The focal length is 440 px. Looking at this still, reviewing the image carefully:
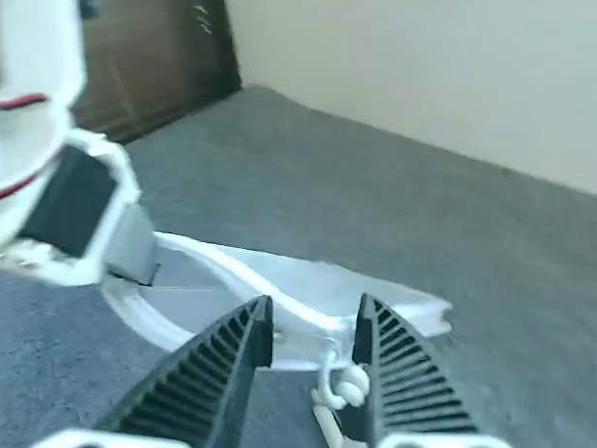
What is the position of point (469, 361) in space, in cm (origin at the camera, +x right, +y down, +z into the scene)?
(12.2, 9.8, 31.2)

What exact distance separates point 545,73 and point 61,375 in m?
0.493

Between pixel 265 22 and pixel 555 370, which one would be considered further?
pixel 265 22

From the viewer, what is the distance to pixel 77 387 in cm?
34.7

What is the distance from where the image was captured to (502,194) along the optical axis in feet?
1.470

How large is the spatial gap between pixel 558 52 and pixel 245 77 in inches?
19.69

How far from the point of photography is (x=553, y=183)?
0.450 metres

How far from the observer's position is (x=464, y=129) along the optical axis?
1.622 ft

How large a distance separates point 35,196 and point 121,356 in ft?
0.907

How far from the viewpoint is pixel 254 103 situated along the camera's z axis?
0.713 metres

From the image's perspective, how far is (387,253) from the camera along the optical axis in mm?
408

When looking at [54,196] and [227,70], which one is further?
[227,70]

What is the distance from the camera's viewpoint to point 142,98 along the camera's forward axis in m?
0.687

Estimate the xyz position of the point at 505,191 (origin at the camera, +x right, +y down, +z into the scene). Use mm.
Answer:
(213, -33, 450)

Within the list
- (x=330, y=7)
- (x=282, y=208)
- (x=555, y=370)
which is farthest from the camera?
(x=330, y=7)

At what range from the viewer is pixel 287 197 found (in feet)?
1.636

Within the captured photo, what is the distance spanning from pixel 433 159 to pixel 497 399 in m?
0.297
